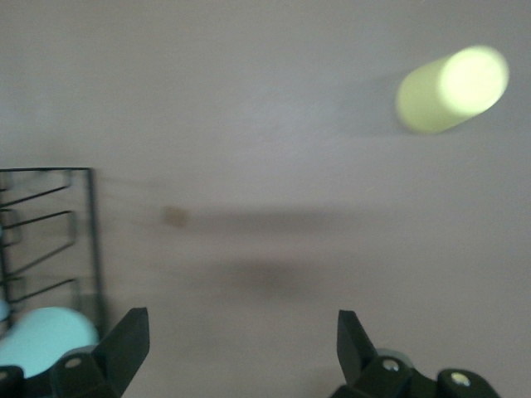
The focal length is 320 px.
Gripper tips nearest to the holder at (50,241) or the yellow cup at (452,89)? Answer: the yellow cup
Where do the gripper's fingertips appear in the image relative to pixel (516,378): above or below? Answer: above
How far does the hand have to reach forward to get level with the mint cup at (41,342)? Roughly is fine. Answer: 145 mm
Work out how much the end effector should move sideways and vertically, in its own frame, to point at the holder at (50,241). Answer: 267 mm left / 22 mm down
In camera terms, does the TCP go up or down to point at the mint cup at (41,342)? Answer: down
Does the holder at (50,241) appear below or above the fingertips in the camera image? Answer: above
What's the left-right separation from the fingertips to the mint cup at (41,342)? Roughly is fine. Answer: 213 mm left
